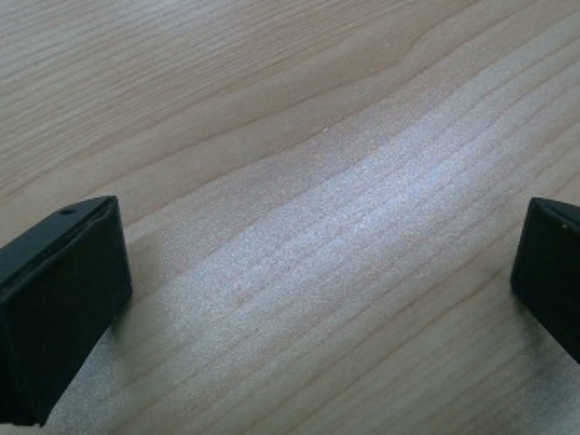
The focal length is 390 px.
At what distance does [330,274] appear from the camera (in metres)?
0.099

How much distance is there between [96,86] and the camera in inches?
4.80

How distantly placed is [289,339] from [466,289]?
0.150 ft

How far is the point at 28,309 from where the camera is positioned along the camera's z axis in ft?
0.189

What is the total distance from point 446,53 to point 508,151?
3.9cm

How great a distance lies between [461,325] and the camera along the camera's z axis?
0.308ft

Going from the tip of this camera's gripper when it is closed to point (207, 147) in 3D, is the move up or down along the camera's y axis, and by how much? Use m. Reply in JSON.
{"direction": "up", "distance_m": 0.022}

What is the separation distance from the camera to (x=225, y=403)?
8.8 centimetres

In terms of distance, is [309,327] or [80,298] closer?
[80,298]

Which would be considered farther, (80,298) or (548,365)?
(548,365)

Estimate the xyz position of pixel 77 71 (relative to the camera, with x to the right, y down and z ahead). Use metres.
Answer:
(-0.067, -0.046, 0.124)

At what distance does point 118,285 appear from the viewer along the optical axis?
0.272 ft

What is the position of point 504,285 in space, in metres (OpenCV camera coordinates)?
(0.054, 0.017, 0.097)

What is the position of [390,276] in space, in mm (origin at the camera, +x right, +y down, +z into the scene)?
(25, 15, 99)

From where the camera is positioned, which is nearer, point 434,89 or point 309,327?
point 309,327

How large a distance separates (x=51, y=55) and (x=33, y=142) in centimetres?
3.2

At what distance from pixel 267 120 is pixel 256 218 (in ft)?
0.102

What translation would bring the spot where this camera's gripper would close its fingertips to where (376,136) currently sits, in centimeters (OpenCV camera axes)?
(1.4, -2.5, 0.3)

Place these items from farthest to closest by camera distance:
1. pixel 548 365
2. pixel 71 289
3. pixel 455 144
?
pixel 455 144
pixel 548 365
pixel 71 289

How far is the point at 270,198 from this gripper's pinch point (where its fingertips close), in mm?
19

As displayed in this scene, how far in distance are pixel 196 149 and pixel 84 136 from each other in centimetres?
3.4

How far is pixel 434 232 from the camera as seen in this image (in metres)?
0.103

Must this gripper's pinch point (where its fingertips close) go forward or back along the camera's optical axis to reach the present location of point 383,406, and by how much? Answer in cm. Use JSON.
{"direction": "back", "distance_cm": 2.4}

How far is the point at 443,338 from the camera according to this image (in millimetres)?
93

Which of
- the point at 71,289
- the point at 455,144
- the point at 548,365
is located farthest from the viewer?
the point at 455,144

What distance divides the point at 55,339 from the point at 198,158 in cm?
6.2

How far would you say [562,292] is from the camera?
72mm
